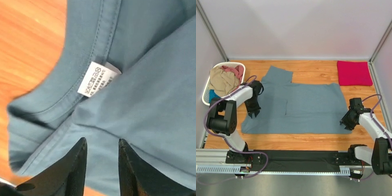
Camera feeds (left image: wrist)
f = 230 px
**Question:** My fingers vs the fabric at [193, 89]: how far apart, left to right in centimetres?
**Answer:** I'd say 5.7 cm to the right.

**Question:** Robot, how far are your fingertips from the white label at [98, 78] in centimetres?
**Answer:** About 4.4 cm from the white label at [98, 78].

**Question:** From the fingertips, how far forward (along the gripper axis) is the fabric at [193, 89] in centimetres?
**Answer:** It's 2.3 cm.

